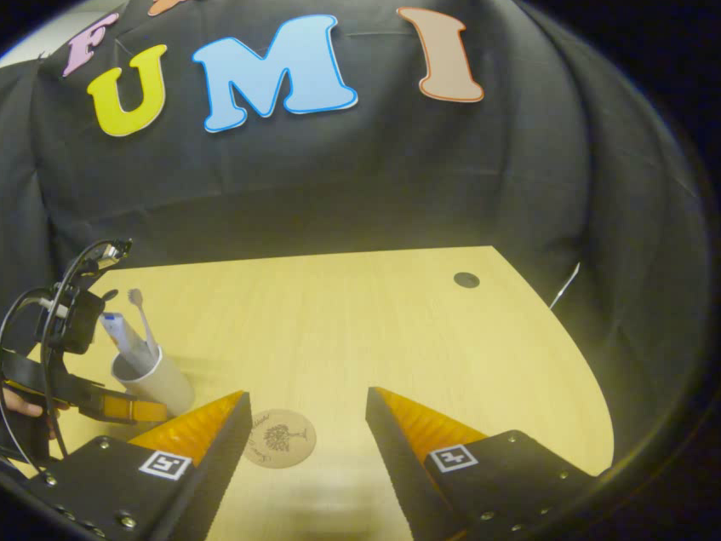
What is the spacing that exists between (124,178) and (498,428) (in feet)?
3.329

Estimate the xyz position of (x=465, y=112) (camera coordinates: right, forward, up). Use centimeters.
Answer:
(24.1, 45.6, 36.8)

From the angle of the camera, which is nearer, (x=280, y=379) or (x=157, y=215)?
(x=280, y=379)

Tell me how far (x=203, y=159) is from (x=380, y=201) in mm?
440

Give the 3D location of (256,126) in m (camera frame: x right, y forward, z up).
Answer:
(-0.208, 0.492, 0.363)

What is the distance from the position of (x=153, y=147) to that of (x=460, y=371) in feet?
2.822

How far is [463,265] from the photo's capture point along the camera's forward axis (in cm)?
57.5

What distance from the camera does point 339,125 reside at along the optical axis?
1.597 feet

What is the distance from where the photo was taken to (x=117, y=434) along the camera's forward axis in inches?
7.47

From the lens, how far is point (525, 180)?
1.681 feet

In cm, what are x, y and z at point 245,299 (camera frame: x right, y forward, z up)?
(-21.8, 48.7, -6.3)

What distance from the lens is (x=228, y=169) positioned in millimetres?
547

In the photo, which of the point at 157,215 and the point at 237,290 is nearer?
the point at 237,290

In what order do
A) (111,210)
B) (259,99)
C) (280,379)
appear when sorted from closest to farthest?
(280,379) < (259,99) < (111,210)

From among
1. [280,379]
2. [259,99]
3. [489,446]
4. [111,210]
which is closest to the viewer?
[489,446]

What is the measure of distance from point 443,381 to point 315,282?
32.7 cm

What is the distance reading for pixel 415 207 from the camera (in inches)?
23.40

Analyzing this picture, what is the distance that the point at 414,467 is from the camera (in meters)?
0.074

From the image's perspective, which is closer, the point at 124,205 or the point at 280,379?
the point at 280,379

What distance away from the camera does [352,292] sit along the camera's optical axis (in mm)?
506

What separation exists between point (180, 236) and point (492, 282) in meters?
0.792

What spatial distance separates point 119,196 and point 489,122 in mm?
994

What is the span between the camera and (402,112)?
18.25 inches
